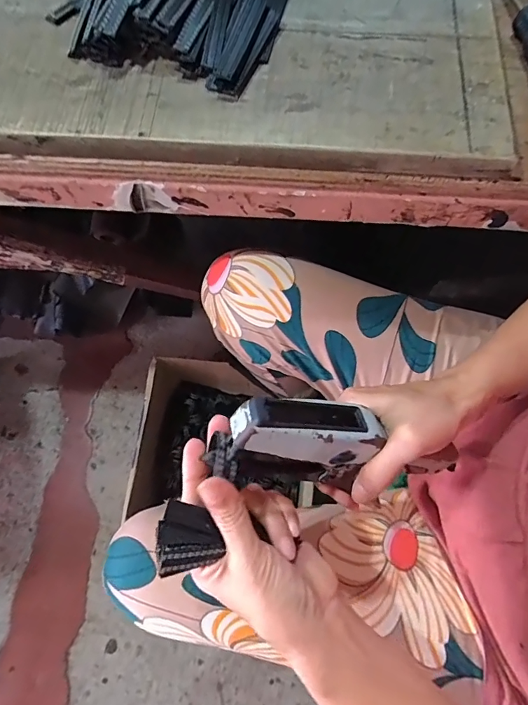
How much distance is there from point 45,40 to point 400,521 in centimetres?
53.5

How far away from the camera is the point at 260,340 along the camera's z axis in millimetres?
455

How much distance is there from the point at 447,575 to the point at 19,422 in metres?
1.082

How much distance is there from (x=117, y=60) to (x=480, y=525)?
0.479 metres

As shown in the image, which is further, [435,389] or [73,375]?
[73,375]

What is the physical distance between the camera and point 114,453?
3.525ft

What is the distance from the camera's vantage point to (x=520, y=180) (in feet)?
1.025

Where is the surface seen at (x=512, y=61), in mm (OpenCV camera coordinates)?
(229, -268, 347)

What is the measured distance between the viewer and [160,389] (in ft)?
3.231

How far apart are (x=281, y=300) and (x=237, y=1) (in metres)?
0.261

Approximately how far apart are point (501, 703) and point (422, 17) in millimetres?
584

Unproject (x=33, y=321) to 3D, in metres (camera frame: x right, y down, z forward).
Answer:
(-0.625, -0.090, 1.161)

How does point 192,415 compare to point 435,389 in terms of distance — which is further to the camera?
point 192,415

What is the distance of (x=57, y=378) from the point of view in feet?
3.746

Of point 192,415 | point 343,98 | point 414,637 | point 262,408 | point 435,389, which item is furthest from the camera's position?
point 192,415

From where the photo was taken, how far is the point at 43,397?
3.683ft

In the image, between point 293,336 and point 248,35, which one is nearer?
point 248,35

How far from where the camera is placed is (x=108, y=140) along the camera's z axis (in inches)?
12.43

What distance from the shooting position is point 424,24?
13.11 inches

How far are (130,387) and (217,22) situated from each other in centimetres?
95.6

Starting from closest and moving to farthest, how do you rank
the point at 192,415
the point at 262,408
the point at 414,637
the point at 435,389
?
the point at 262,408 < the point at 435,389 < the point at 414,637 < the point at 192,415

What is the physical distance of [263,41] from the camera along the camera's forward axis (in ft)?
1.077

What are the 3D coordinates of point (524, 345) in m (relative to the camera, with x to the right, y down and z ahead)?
(0.204, -0.006, 0.309)
